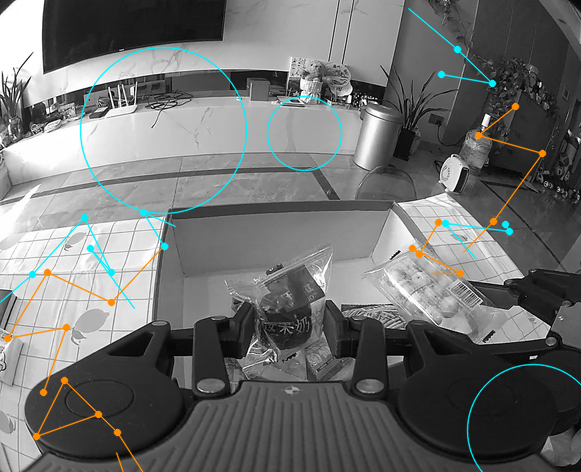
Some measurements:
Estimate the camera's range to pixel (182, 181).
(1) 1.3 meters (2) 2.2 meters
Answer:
(1) 1.3 meters
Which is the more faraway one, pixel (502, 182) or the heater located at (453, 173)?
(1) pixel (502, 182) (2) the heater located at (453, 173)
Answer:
(1) pixel (502, 182)
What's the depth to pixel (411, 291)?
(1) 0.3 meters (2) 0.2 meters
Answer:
(2) 0.2 meters
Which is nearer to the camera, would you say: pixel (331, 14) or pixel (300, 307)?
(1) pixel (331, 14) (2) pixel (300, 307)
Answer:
(2) pixel (300, 307)
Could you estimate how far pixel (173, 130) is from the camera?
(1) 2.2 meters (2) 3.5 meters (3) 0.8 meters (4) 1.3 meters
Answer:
(4) 1.3 meters
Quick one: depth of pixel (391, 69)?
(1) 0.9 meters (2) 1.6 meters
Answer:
(2) 1.6 meters
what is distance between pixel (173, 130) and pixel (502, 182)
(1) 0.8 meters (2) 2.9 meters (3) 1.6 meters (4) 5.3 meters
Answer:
(2) 2.9 meters
